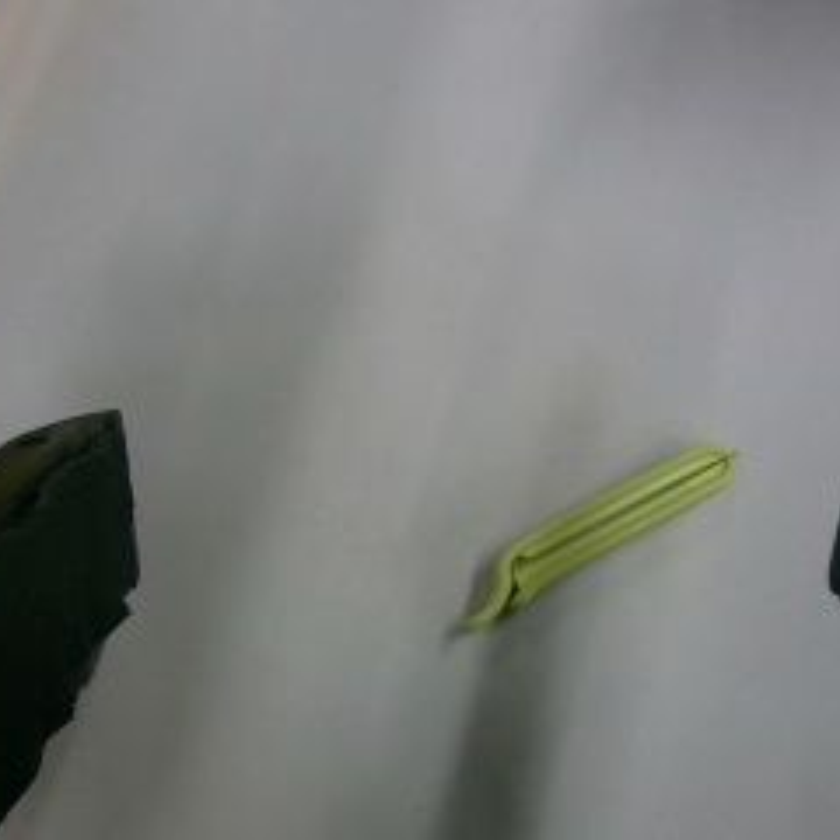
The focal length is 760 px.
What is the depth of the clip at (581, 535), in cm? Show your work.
Real span ≈ 6.4 cm
Edge pixels: (469, 602), (728, 449)
Span in pixels = √((728 − 469)² + (602 − 449)²) = 301 px
Depth = focal length × real span / span in pixels = 760 × 6.4 / 301 = 16.2 cm
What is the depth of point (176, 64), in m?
0.205
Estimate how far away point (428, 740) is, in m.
0.154
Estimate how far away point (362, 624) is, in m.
0.161
